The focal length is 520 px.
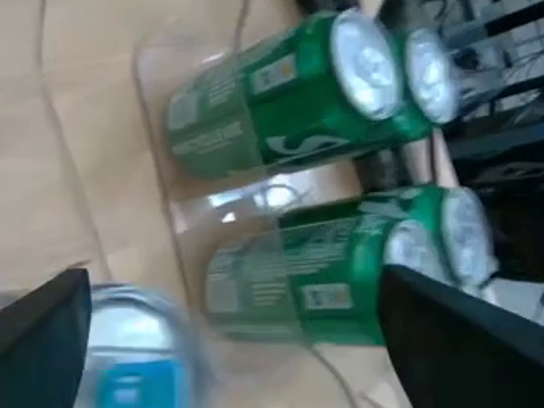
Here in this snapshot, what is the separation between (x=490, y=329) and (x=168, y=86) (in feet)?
0.914

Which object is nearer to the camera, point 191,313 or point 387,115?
point 387,115

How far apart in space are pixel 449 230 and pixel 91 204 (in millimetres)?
192

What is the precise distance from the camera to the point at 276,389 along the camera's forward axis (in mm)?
354

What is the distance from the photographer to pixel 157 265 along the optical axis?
29.6cm

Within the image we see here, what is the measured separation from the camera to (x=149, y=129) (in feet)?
1.010

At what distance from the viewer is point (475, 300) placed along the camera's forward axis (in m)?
0.096

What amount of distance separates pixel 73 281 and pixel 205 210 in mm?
237

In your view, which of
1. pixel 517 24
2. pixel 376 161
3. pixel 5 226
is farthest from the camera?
pixel 517 24

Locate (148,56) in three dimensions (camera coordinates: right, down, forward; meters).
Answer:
(-0.077, -0.092, 0.317)

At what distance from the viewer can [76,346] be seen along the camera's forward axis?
0.090 meters

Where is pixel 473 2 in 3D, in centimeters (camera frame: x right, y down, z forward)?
(102.0, -104.2, 291.8)

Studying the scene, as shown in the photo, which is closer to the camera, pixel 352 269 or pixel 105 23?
pixel 352 269

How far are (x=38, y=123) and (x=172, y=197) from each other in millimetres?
92

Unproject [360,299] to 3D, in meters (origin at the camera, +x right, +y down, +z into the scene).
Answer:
(0.039, 0.043, 0.246)

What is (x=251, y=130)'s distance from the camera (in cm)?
26.9

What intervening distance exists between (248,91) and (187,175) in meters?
0.078

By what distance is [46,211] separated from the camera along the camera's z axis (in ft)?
0.809

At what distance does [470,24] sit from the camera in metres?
2.731

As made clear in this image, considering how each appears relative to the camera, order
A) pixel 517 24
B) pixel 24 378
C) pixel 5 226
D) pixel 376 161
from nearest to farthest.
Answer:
pixel 24 378 → pixel 5 226 → pixel 376 161 → pixel 517 24

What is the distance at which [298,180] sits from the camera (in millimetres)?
415

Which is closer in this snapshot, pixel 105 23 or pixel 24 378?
pixel 24 378

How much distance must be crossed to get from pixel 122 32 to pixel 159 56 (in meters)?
0.028
